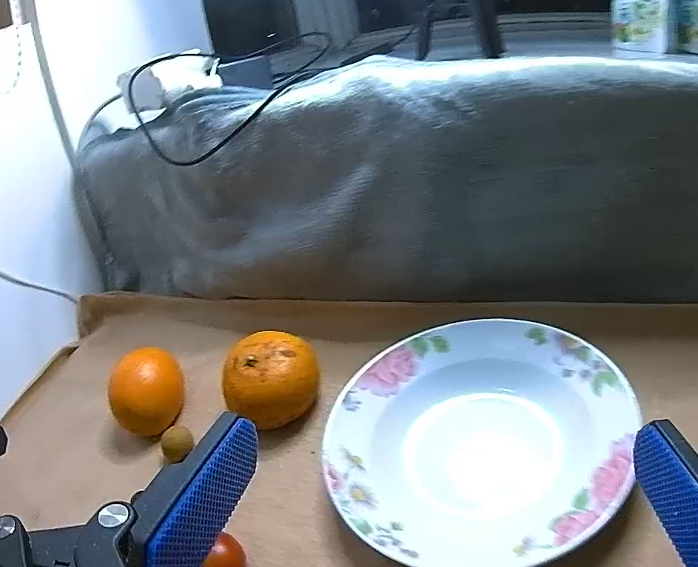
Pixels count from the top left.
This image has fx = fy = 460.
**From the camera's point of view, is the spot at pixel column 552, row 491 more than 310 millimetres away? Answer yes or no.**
No

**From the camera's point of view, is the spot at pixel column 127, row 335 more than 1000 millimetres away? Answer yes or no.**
No

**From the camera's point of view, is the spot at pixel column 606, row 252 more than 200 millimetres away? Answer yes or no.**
Yes

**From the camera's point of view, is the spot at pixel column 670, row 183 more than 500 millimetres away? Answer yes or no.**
No

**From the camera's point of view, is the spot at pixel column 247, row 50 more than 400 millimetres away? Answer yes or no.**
Yes

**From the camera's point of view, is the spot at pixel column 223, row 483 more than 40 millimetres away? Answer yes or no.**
Yes

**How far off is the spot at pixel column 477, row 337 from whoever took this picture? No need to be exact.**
298 millimetres

